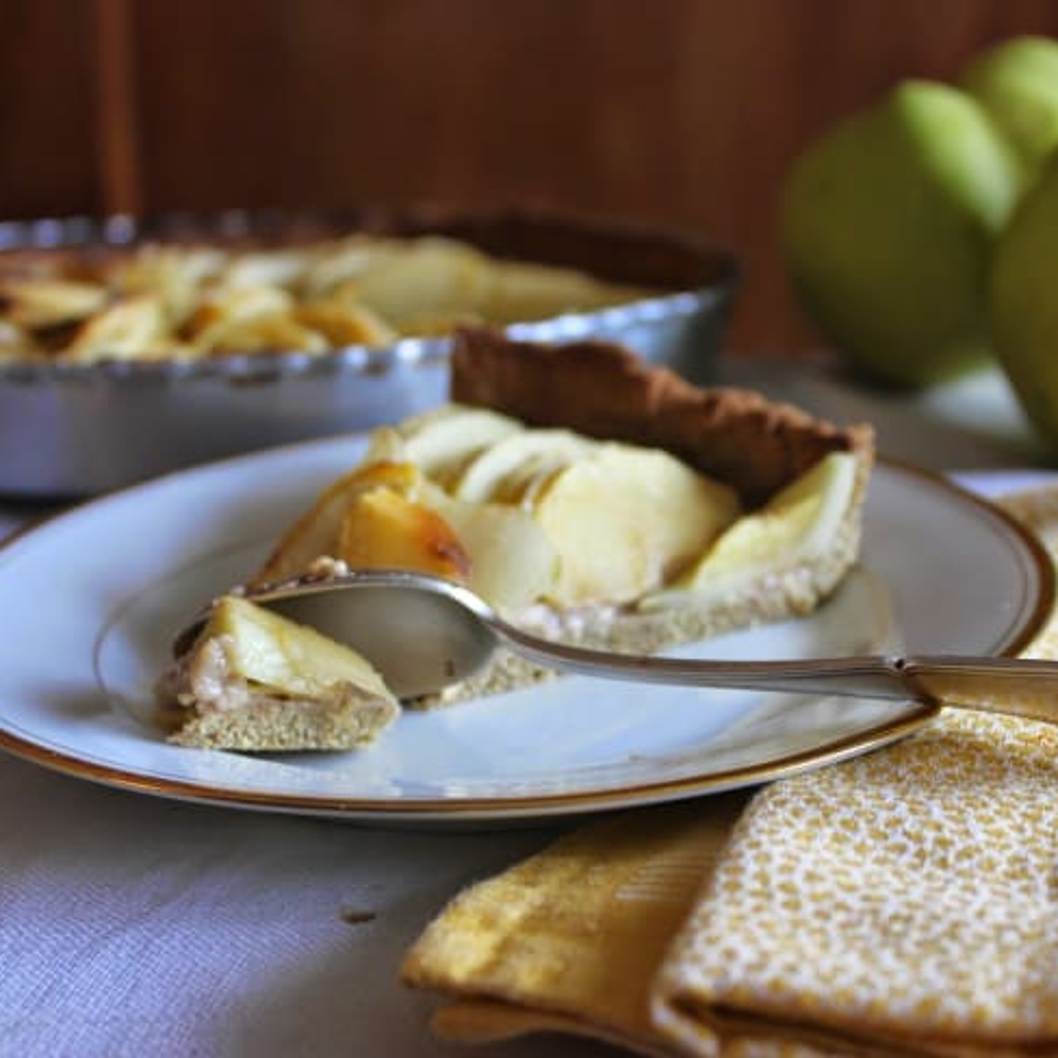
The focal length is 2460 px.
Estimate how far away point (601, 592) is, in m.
0.455
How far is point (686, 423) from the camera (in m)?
0.497
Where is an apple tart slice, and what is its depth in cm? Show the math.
Position in the image: (592, 499)
Edges: (313, 506), (859, 506)
Apparent size = 859 - 313 = 546 px
Physical size ≈ 10.5 cm
Distance = focal length * physical size / apparent size = 2460 * 10.5 / 546 = 47.3 cm
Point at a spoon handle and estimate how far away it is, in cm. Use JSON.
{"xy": [918, 681], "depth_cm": 39.2}
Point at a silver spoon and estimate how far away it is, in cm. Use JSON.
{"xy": [469, 640], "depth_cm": 42.7}
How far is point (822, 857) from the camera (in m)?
0.361
